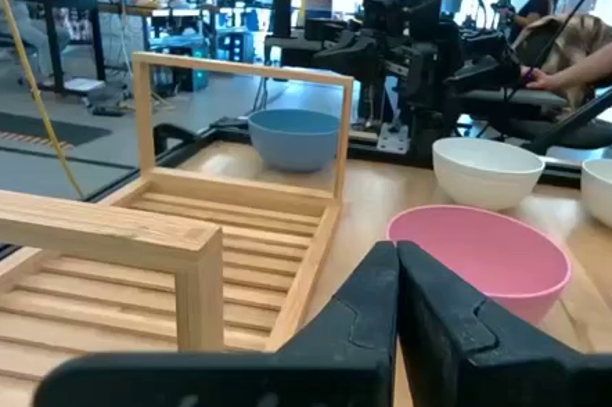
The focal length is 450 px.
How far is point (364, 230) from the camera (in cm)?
52.6
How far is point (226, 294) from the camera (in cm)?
37.6
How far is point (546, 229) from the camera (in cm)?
57.9
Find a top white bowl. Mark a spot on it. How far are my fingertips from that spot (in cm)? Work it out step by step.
Where the fingertips would meet: pixel (397, 269), depth ≈ 11.0 cm
Top white bowl: pixel (486, 170), depth ≈ 55.0 cm
Ahead = object depth − fingertip depth = 55.0 − 11.0 = 44.0 cm
Right of the fingertips ≈ 15.0 cm
Down from the fingertips ≈ -4.4 cm
Straight-line distance = √(ahead² + right² + down²) = √(44.0² + 15.0² + (-4.4)²) = 46.7 cm
